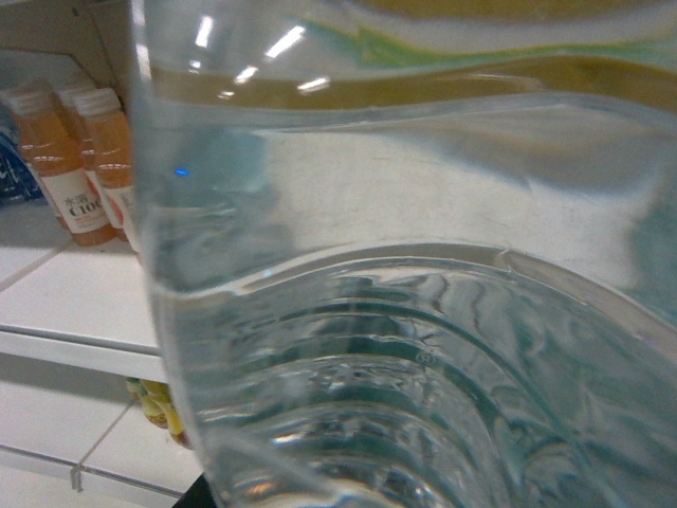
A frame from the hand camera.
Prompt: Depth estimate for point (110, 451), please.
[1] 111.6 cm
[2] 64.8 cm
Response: [2] 64.8 cm

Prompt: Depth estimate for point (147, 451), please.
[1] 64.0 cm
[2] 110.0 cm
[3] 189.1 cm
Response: [1] 64.0 cm

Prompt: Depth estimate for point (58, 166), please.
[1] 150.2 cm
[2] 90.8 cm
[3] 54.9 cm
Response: [3] 54.9 cm

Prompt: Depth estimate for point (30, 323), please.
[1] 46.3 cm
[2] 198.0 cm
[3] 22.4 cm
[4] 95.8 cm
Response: [1] 46.3 cm

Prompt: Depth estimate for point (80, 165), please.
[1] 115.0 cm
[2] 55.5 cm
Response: [2] 55.5 cm

